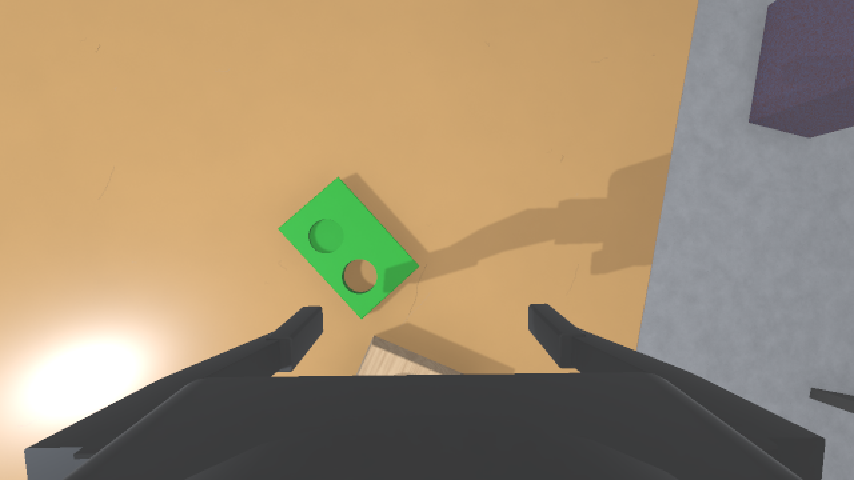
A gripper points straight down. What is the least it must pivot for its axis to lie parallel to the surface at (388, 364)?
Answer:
90°
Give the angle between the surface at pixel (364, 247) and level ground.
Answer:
0°
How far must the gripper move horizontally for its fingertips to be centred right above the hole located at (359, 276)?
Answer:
3.6 cm
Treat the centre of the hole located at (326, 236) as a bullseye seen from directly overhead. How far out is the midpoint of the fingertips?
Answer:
6.3 cm
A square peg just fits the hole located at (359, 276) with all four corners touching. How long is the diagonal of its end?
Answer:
1.9 cm
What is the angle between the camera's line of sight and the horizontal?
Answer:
84°
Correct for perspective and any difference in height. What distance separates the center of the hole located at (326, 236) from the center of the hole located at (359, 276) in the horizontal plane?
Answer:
2.8 cm
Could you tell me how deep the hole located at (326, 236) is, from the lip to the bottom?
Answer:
0.3 cm
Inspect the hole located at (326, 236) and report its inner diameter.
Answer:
1.9 cm
